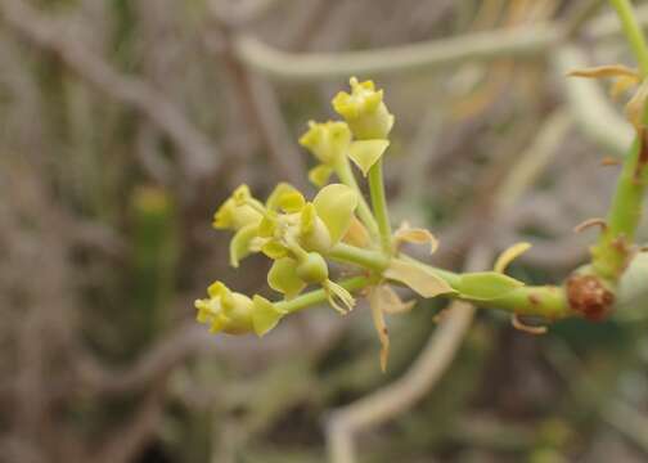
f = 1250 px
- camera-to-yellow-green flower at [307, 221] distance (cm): 11.1
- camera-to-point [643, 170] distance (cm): 12.1
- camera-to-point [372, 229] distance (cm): 12.2
